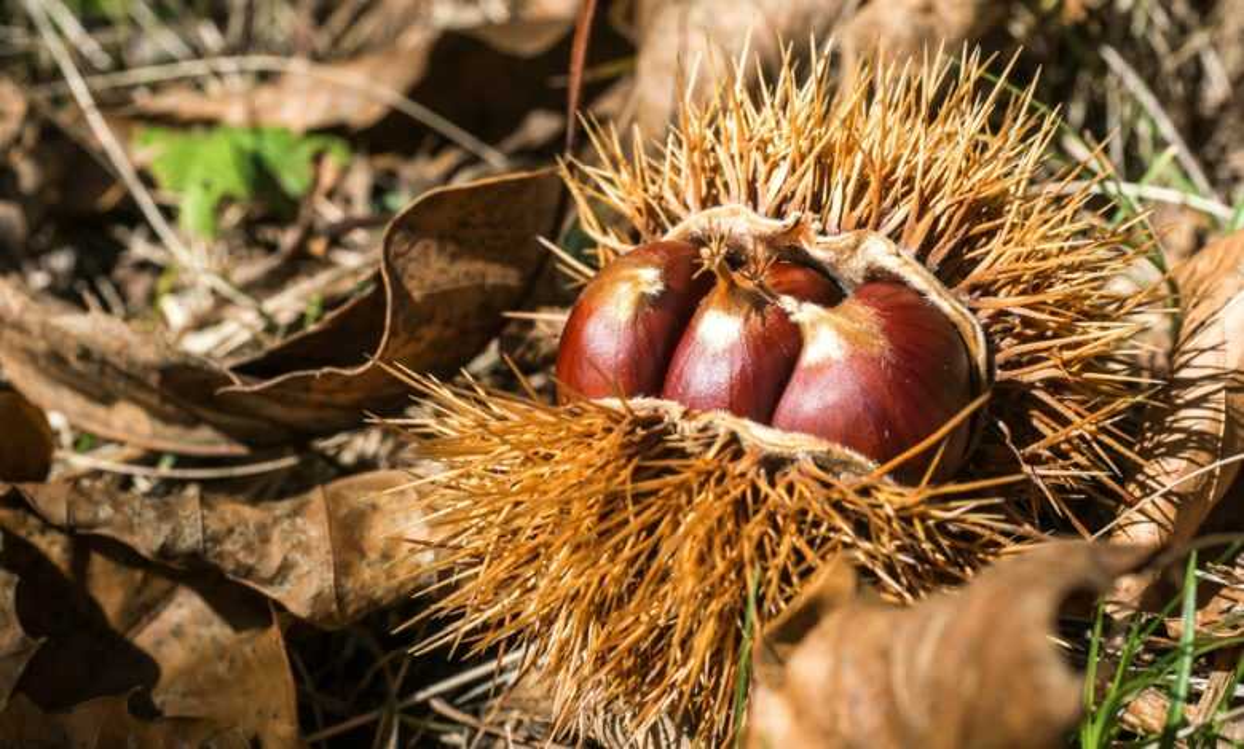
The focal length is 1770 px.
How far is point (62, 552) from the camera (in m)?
0.238
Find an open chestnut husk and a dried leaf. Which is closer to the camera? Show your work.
Open chestnut husk: pixel (788, 386), depth ≈ 19.7 cm
Dried leaf: pixel (268, 537), depth ≈ 23.3 cm
Depths: 19.7 < 23.3
Closer to the camera: open chestnut husk
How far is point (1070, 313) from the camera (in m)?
0.205
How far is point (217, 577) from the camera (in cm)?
23.9
